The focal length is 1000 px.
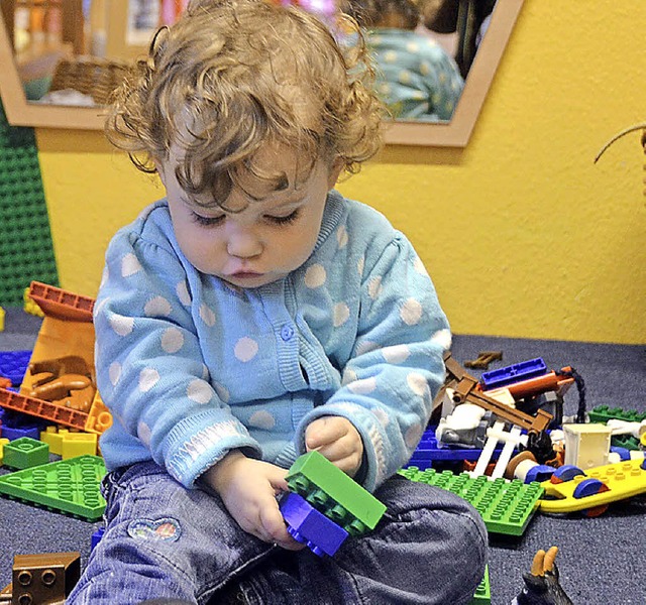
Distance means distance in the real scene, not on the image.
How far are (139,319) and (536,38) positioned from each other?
1280mm

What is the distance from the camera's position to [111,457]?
2.59 ft

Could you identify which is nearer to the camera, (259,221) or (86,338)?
(259,221)

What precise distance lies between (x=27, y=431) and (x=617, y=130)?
3.92 feet

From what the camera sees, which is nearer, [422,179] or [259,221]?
[259,221]

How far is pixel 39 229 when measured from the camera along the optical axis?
194 cm

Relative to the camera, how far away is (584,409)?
127 cm

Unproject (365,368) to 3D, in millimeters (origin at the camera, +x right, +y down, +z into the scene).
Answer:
(33, 52, 778)

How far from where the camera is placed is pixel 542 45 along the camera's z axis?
1.81m

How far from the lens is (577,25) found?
1.80 metres

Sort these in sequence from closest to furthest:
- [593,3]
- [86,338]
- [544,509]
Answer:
[544,509] < [86,338] < [593,3]

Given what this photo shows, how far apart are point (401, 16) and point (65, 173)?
70cm

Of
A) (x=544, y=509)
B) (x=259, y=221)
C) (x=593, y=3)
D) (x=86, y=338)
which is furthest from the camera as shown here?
(x=593, y=3)

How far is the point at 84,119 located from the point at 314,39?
4.02ft

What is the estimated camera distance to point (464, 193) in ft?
6.12

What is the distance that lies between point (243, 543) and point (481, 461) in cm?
46

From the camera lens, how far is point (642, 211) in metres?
1.84

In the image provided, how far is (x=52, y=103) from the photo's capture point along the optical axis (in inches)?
73.7

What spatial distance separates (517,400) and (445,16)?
2.70ft

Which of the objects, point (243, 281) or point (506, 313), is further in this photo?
point (506, 313)

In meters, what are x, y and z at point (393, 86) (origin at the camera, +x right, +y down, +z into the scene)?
(0.13, -0.39, 1.79)

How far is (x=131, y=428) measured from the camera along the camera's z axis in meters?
0.74

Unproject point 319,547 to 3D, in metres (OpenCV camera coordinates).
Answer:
(0.00, 0.16, 0.66)
